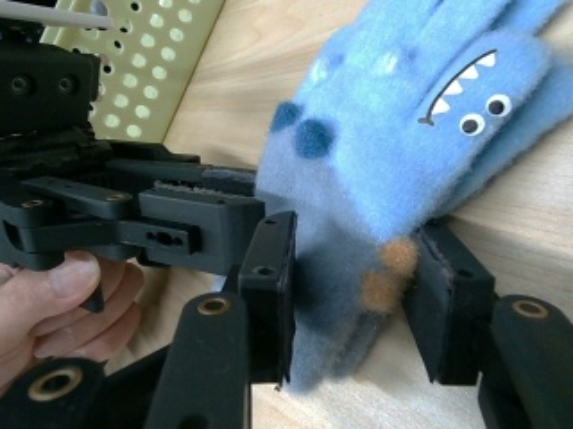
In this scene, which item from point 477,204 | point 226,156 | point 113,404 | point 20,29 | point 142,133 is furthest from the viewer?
point 142,133

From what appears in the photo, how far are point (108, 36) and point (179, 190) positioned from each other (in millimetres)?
180

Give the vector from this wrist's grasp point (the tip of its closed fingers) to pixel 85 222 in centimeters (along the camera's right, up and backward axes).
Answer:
(-7.7, 0.4, -1.2)

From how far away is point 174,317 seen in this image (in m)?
0.201

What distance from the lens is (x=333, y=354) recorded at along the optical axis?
3.65 inches

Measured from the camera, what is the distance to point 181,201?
118mm

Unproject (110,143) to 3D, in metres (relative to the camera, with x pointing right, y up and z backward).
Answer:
(-0.085, 0.034, -0.194)

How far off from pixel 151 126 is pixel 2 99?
132mm

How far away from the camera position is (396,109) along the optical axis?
0.302 ft

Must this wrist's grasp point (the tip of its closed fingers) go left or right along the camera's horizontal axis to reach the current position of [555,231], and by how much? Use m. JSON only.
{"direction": "right", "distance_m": 0.045}

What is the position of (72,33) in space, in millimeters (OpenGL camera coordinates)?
(-128, 110, -240)

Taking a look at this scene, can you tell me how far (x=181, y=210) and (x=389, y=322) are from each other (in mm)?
68

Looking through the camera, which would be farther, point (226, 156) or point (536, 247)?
point (226, 156)

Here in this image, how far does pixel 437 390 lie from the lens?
93 mm

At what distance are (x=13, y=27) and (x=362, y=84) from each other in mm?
149

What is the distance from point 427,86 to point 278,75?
122 millimetres

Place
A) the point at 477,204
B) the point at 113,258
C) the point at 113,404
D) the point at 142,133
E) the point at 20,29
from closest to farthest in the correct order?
1. the point at 113,404
2. the point at 477,204
3. the point at 113,258
4. the point at 20,29
5. the point at 142,133

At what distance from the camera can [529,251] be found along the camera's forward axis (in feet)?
0.285

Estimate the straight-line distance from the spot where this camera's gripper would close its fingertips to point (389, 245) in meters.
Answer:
0.029

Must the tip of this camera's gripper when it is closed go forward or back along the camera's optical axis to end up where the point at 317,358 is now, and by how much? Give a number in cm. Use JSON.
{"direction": "back", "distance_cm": 1.8}

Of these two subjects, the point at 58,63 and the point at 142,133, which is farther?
the point at 142,133

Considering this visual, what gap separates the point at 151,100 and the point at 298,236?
0.219 m

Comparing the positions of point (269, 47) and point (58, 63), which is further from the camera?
point (269, 47)

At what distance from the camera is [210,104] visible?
0.829 feet

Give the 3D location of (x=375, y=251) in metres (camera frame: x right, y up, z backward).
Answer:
(0.020, -0.008, -0.085)

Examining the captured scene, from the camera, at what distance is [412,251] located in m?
0.081

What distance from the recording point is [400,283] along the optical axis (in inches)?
3.27
